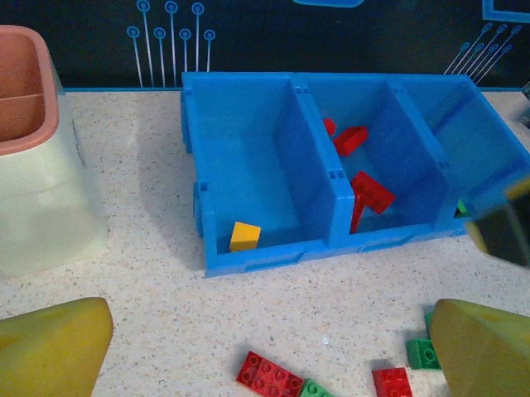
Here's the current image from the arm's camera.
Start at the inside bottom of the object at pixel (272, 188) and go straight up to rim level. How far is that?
approx. 10.9 centimetres
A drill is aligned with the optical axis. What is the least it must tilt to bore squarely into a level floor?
approx. 33°
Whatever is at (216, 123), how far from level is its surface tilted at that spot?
approx. 87°
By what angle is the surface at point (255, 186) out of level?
approx. 1°
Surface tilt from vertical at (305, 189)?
approx. 1°
